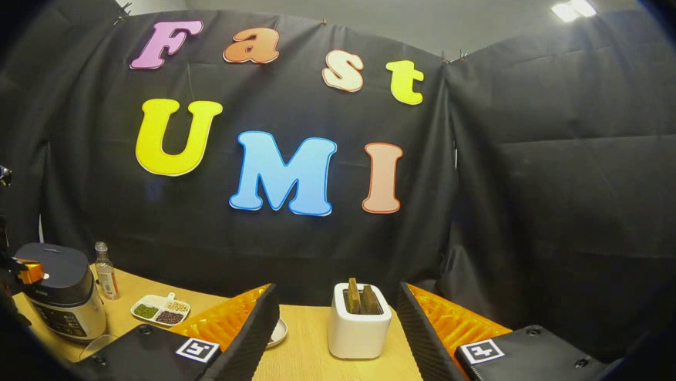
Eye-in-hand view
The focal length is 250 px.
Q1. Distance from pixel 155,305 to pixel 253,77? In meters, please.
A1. 0.977 m.

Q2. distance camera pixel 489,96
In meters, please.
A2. 0.797 m.

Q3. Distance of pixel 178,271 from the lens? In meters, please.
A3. 0.724 m.

